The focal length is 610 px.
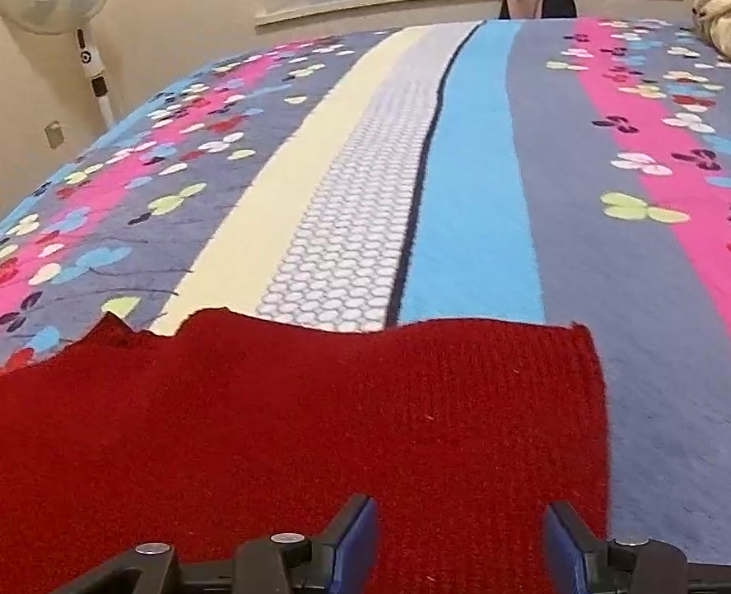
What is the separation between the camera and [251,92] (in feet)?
3.690

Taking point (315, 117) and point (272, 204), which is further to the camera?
point (315, 117)

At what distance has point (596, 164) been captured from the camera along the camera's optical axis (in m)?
0.597

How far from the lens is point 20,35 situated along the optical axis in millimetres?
1785

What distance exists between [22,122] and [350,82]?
1.442 metres

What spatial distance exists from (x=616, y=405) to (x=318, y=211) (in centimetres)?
36.1

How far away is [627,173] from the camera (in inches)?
22.53

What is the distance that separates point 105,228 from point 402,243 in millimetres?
388

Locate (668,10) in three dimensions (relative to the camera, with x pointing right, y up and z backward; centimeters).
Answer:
(93.4, 96.8, -168.5)

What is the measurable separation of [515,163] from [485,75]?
415mm

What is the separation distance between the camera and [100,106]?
78.52 inches

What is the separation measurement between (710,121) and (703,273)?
0.421m

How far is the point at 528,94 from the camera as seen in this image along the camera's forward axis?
2.767ft

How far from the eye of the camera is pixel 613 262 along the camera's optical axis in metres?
0.430

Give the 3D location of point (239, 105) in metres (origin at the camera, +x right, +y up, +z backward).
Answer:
(-0.228, 0.338, -1.046)

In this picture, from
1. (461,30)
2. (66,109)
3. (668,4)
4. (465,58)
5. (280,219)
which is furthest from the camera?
(66,109)

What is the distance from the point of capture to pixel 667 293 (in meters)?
0.389

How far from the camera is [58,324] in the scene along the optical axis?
0.513m

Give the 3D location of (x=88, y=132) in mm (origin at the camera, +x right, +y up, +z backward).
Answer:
(-1083, 651, -2172)

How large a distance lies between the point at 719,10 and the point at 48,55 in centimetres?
208.0

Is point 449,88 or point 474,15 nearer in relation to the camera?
point 449,88

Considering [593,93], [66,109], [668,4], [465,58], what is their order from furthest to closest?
1. [66,109]
2. [668,4]
3. [465,58]
4. [593,93]

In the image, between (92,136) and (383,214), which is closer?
(383,214)
